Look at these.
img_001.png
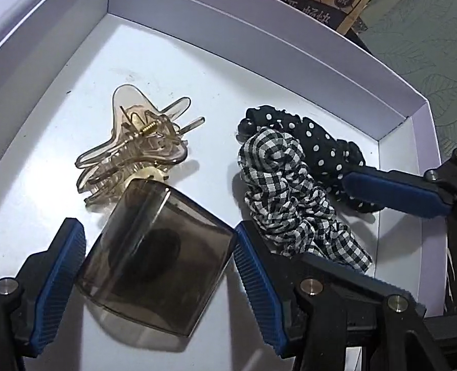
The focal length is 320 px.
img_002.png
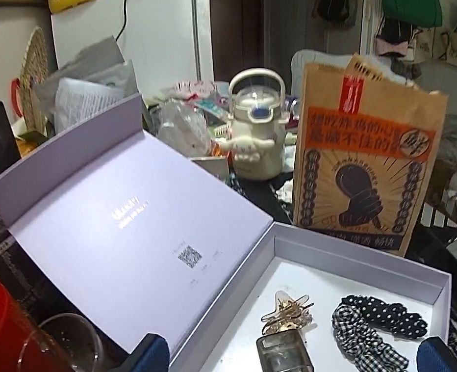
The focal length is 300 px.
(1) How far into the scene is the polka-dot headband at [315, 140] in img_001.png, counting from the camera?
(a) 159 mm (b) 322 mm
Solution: a
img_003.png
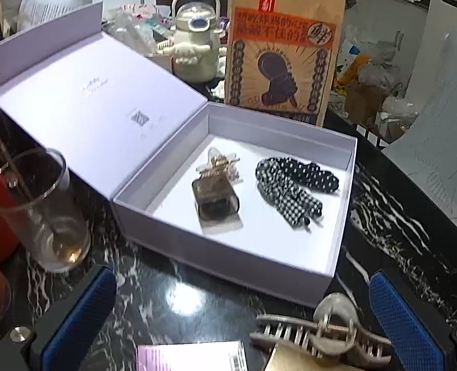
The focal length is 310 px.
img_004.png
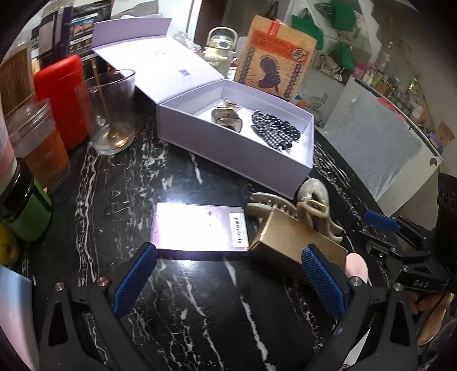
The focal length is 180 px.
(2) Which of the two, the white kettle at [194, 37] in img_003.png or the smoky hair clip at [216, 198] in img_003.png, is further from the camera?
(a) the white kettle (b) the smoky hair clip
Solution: a
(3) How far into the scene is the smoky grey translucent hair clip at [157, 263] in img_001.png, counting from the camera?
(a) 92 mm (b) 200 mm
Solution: a
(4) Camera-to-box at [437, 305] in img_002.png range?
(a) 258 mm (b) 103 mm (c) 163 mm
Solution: a
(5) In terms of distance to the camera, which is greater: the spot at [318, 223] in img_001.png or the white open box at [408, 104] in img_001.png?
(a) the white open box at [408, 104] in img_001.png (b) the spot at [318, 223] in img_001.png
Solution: a
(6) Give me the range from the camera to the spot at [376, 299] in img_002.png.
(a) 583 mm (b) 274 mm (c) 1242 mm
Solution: b
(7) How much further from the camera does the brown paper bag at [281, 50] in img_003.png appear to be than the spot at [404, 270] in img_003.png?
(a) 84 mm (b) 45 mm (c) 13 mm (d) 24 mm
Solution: a
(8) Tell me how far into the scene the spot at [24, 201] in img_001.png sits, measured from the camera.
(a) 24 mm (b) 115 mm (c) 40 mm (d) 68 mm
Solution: b
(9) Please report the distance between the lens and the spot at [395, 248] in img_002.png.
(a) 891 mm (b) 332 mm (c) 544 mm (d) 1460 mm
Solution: b
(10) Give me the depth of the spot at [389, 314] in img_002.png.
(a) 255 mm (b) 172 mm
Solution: a
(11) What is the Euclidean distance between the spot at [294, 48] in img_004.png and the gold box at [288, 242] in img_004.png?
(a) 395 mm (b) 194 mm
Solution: a
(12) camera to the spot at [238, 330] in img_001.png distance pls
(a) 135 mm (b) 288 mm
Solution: a
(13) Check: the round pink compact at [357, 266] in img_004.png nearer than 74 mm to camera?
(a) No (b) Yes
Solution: a
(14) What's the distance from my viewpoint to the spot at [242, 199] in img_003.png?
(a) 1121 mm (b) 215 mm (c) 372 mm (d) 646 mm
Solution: c
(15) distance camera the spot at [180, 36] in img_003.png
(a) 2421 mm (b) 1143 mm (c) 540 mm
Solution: c
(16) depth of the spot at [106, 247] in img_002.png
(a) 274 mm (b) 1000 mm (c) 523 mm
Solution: a
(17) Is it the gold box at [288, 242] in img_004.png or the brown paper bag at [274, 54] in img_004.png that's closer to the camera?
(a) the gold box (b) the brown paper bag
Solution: a
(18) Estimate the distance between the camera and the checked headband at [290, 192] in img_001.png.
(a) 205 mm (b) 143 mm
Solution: b
